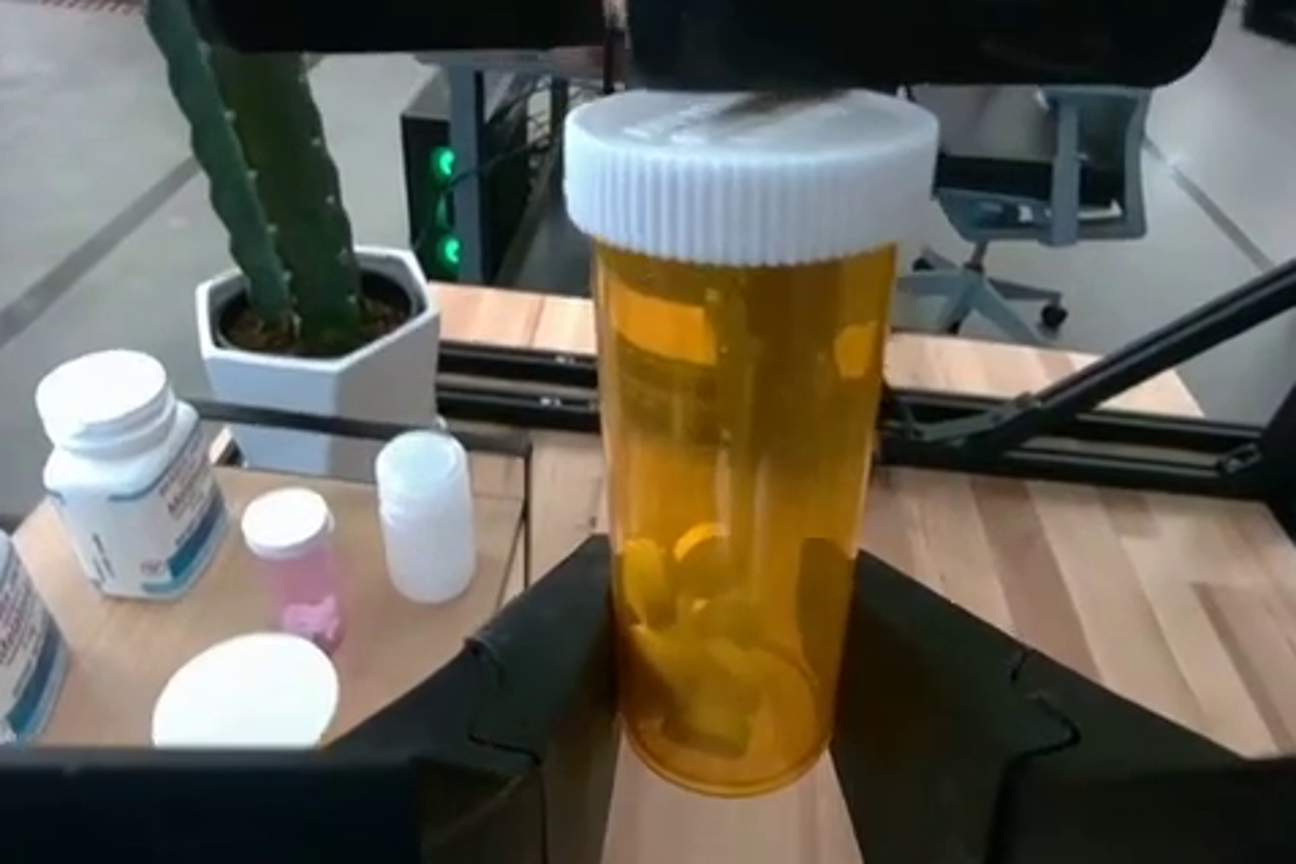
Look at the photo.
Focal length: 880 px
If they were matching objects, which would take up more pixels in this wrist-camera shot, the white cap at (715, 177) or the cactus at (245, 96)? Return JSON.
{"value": "the white cap"}
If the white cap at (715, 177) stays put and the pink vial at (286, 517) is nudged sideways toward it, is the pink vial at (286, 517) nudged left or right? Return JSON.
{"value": "right"}
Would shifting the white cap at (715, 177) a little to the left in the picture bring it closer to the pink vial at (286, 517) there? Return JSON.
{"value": "yes"}
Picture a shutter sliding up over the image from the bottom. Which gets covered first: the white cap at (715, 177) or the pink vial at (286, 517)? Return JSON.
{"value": "the pink vial"}
